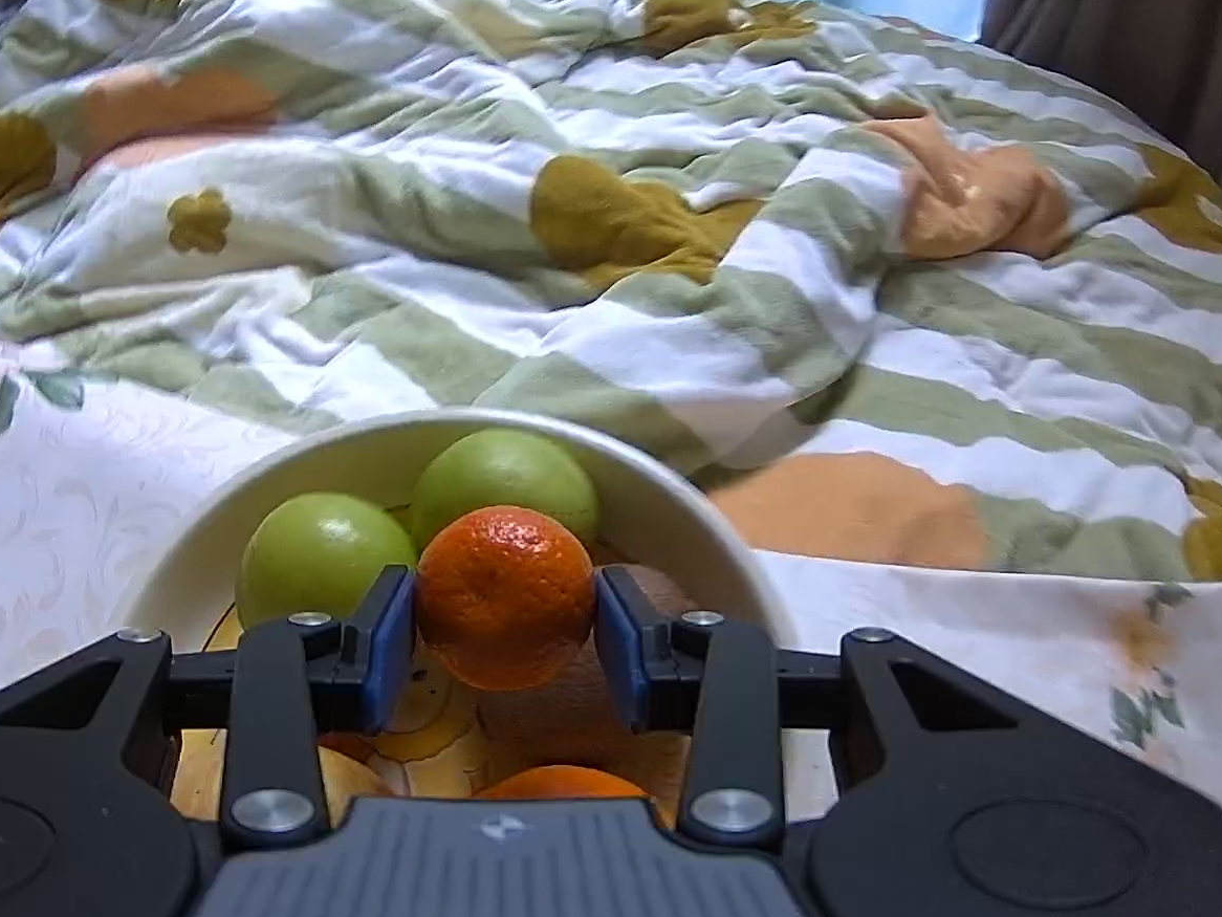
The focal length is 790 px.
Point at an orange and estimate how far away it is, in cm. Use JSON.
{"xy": [502, 580], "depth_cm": 12.8}
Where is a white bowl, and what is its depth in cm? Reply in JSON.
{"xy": [654, 518], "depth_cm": 21.5}
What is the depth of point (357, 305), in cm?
58.7
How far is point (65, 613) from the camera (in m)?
0.239
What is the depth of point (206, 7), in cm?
74.9
